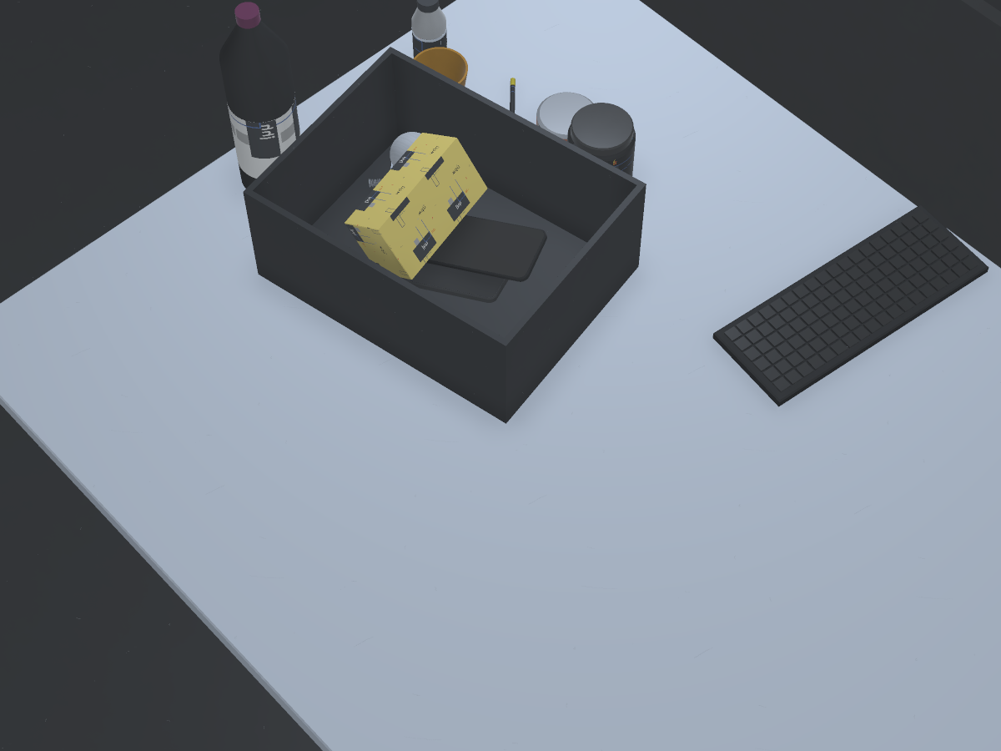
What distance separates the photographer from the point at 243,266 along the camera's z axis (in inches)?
97.87

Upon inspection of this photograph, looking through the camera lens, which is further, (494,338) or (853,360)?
(853,360)

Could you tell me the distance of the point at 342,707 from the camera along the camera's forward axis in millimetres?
2138

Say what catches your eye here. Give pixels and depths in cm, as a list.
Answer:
- phone [491,249]: 233.1 cm
- box [417,204]: 228.4 cm

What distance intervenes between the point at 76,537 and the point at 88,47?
1.142 metres

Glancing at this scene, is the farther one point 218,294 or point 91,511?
point 91,511

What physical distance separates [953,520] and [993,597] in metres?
0.108

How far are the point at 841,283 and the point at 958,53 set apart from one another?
1.065ft

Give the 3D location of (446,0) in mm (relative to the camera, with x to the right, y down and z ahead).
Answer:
(-112, -778, 3914)

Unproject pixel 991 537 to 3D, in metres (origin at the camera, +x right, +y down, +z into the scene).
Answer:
(0.587, 0.194, 2.256)

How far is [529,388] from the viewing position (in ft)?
7.728

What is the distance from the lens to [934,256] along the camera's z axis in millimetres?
2469

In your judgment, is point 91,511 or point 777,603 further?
point 91,511

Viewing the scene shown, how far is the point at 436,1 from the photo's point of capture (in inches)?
100.86

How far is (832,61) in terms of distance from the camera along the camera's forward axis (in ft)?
8.528

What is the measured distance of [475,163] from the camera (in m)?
2.532

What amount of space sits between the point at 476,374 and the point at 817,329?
0.448 m

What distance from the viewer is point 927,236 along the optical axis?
98.08 inches
